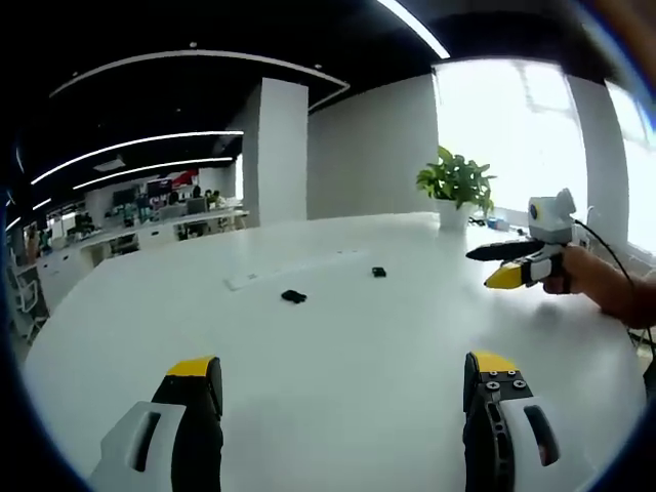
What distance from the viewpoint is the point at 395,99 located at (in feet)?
6.794

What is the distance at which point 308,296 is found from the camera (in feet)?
0.889

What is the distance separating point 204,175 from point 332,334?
5529 millimetres

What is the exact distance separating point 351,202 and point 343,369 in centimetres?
285.4

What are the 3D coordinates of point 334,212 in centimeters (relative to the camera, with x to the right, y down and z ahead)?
(-4.7, -65.4, 312.2)

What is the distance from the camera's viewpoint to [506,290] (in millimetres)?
270

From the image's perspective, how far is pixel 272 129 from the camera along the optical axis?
7.084 feet

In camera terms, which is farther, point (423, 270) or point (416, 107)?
point (416, 107)

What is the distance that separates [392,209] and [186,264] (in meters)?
2.375

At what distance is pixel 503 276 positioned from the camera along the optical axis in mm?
194

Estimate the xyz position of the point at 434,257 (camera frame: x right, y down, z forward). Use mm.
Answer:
(209, 0, 440)

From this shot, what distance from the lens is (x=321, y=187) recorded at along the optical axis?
3.214 metres

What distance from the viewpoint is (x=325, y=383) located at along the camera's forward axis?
137mm

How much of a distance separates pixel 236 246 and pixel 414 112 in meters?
2.464

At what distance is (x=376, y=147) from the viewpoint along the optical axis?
2419 millimetres

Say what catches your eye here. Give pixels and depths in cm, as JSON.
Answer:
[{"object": "pillar", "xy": [275, 148], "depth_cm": 223.8}, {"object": "long white strip", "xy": [292, 269], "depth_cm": 36.7}]

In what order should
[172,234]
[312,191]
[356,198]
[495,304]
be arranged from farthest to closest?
[312,191]
[356,198]
[172,234]
[495,304]

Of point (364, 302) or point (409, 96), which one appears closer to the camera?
point (364, 302)
